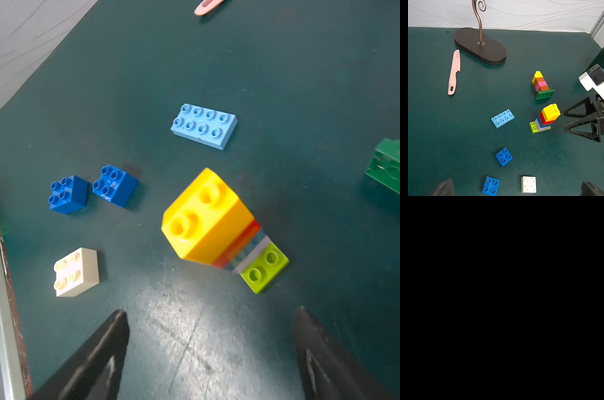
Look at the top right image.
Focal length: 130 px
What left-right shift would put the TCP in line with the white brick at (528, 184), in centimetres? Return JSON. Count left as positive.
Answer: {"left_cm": -2.7}
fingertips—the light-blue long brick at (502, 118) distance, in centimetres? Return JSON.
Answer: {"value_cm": 30.6}
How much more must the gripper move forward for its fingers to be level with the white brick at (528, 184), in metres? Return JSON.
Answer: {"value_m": 0.149}
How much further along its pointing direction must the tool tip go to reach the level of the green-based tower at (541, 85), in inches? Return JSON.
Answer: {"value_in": 15.3}
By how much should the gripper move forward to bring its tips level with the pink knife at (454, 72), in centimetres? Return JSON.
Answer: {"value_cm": 39.4}
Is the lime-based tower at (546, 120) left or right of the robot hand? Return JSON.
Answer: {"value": "right"}
